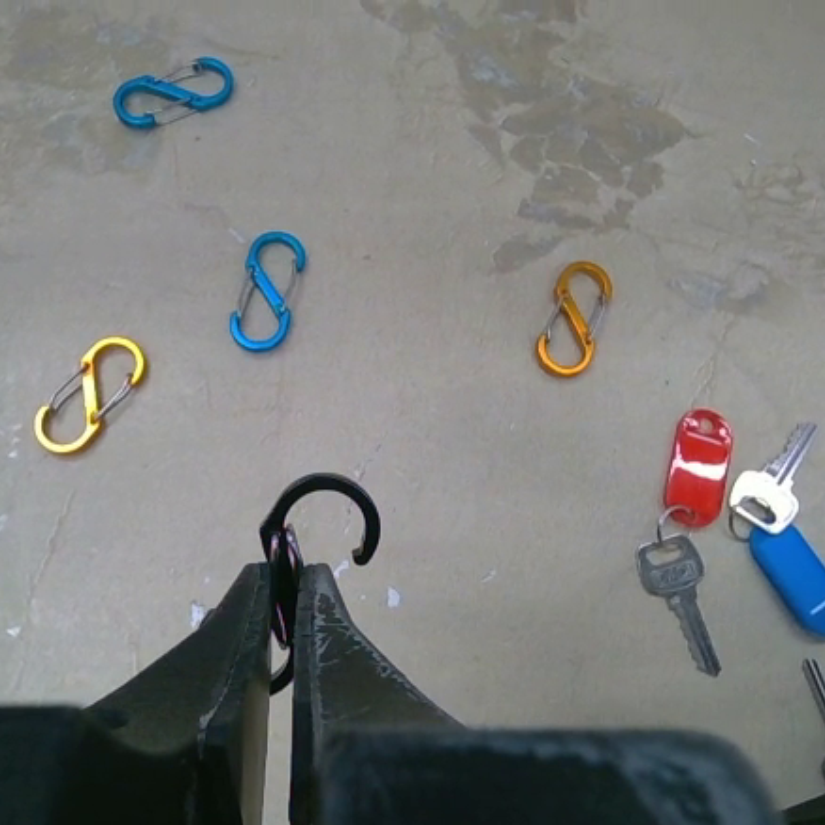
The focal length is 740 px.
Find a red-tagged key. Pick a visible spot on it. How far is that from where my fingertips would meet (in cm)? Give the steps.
Where the fingertips would meet: at (289, 581), depth: about 14.8 cm
Red-tagged key: at (699, 466), depth: about 28.4 cm
Forward = object depth - fingertip depth = 28.4 - 14.8 = 13.6 cm
Right of the fingertips: about 15.2 cm
Down from the fingertips: about -2.2 cm
Total distance = sqrt(forward^2 + right^2 + down^2) = sqrt(13.6^2 + 15.2^2 + (-2.2)^2) = 20.5 cm
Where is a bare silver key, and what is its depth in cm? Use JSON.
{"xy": [669, 564], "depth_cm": 27.6}
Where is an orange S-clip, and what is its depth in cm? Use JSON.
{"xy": [566, 306], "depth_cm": 29.6}
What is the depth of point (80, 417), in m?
0.276
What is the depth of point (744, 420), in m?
0.294
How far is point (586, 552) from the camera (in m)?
0.277
